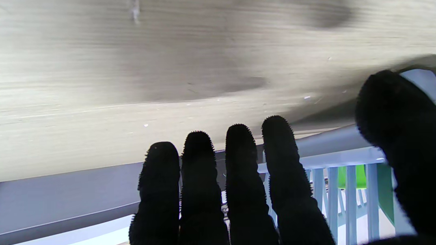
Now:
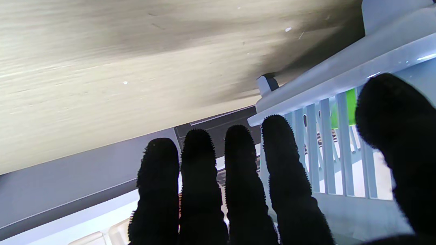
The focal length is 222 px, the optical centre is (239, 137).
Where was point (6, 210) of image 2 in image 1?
out of view
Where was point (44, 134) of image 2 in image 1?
[51, 156]
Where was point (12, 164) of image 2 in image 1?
[8, 176]
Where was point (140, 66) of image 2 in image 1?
[164, 115]
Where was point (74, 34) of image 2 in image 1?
[116, 92]
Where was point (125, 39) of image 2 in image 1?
[159, 97]
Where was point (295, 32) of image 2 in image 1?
[312, 99]
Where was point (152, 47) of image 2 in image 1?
[180, 103]
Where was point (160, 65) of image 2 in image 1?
[183, 115]
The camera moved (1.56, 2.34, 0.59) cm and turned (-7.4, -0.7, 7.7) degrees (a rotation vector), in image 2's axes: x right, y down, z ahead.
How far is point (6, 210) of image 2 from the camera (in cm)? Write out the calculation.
In image 1: out of view, so can't triangulate
Depth ≈ 45.1 cm
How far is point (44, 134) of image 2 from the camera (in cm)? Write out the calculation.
In image 1: (51, 156)
Lens distortion: small
With the camera's turn undone = (51, 156) rotated by (7.4, 0.7, -7.7) degrees = (60, 152)
Disparity in y = 152 − 134 = 18 px
Pixels from centre = 152 − 137 = 15 px
Depth = (focal length × move down − pixels from centre × move ahead) / disparity = (222 × 2.34 − 15 × 0.59) / 18 = (519.48 − 8.85) / 18 = 510.63 / 18 = 28.4 cm
